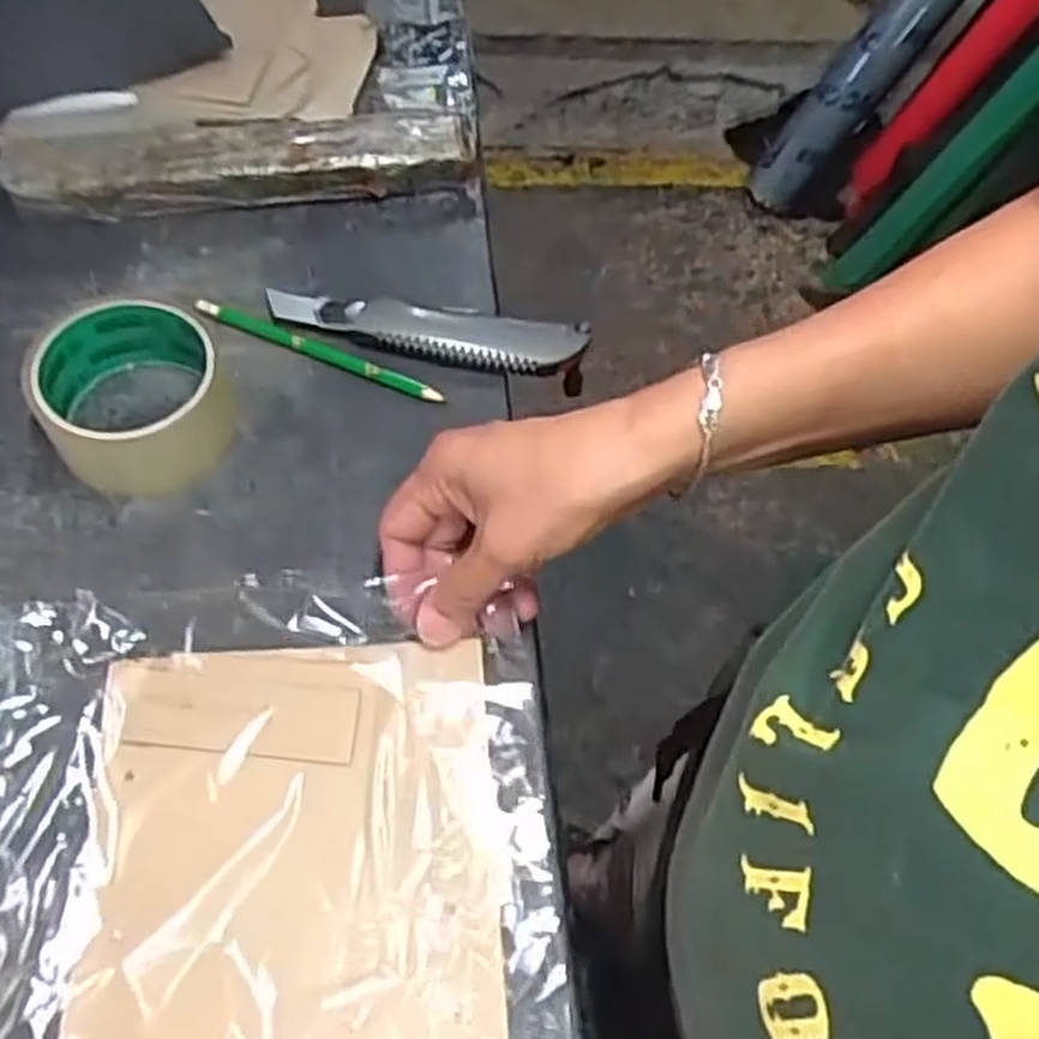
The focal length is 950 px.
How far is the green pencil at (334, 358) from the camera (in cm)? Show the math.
Edges: (194, 302), (445, 399)
Actual size across the view ≈ 14.8 cm
Size in pixels = sqrt((445 - 194)^2 + (399 - 302)^2) = 269 px
Depth = focal length * actual size / size in pixels = 950 * 14.8 / 269 = 52.3 cm
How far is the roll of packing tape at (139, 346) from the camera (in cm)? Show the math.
Edges: (24, 397), (235, 397)
Actual size across the view ≈ 10.6 cm
Size in pixels = 235 - 24 = 211 px
Depth = focal length * actual size / size in pixels = 950 * 10.6 / 211 = 47.7 cm
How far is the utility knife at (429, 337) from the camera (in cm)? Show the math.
Edges: (269, 311), (583, 352)
Actual size across the view ≈ 17.7 cm
Size in pixels = sqrt((583 - 269)^2 + (352 - 311)^2) = 317 px
Depth = focal length * actual size / size in pixels = 950 * 17.7 / 317 = 53.0 cm
